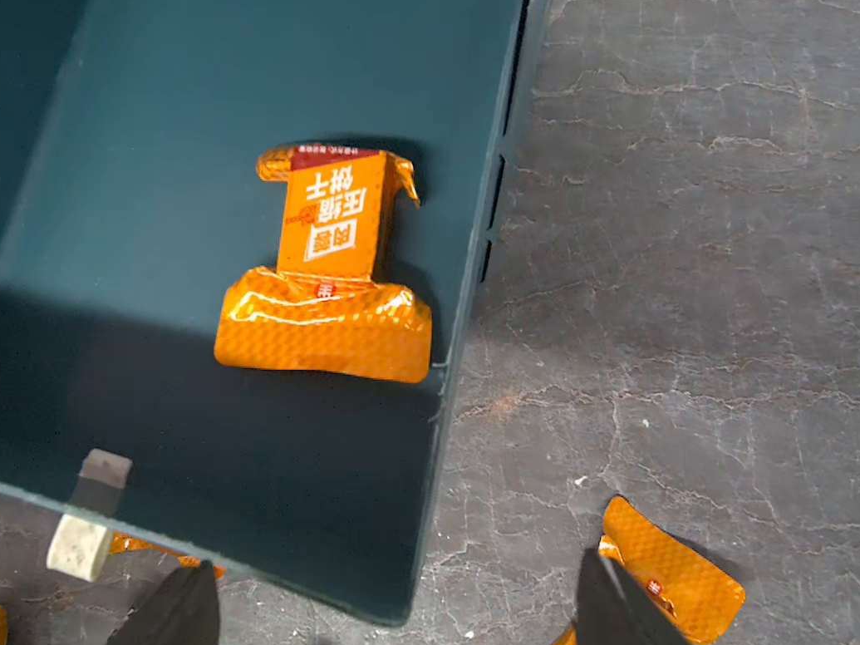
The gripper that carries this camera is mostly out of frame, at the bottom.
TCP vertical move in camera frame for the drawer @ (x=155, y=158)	up
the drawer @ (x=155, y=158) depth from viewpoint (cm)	21.2
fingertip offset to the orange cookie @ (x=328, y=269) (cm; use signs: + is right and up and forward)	(-2.0, 1.5, 9.9)
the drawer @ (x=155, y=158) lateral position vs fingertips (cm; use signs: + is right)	-9.0
